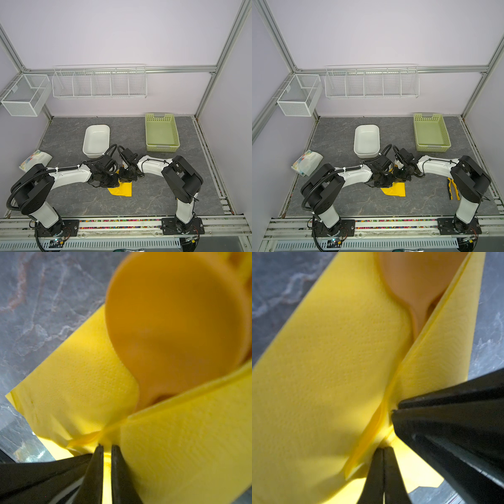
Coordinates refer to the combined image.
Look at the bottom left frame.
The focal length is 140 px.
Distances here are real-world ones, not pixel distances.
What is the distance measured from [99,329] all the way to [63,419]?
7.7 cm

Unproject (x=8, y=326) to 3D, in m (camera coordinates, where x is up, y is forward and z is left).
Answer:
(0.035, 0.091, 0.085)

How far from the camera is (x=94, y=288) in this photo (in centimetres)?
5.8

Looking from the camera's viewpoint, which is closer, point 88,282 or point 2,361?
point 88,282

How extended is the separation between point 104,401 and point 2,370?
4.53 inches

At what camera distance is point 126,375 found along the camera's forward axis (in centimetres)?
6.8

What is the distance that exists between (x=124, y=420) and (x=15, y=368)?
0.103 meters

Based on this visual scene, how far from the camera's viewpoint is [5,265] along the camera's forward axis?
0.228ft

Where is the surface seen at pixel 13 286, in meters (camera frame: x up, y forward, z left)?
(0.051, 0.074, 0.066)

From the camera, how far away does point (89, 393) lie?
0.273 feet

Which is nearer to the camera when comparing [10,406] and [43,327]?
[43,327]

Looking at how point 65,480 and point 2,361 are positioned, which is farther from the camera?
point 2,361

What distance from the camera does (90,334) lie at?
67mm

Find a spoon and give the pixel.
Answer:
(176, 324)

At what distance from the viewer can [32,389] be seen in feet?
0.362

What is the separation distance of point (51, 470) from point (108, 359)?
0.078 meters

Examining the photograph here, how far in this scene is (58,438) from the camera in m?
0.123

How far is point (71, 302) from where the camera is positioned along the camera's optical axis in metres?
0.065
